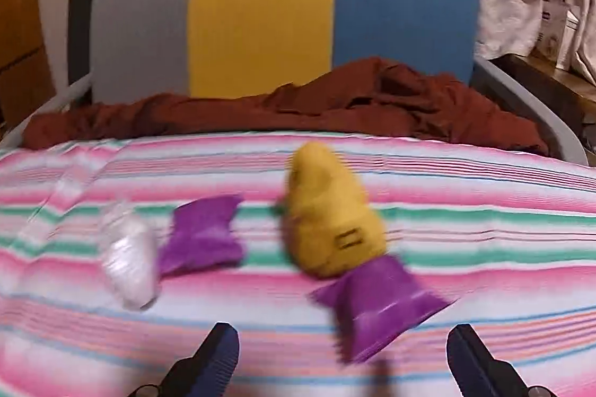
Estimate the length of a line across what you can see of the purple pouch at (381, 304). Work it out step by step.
Real size: about 4.1 cm
Edge pixels: (358, 265), (400, 334)
Size in pixels = sqrt((400 - 358)^2 + (334 - 265)^2) = 81 px
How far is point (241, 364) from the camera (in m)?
0.153
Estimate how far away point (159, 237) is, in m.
0.209
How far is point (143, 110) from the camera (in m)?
0.318
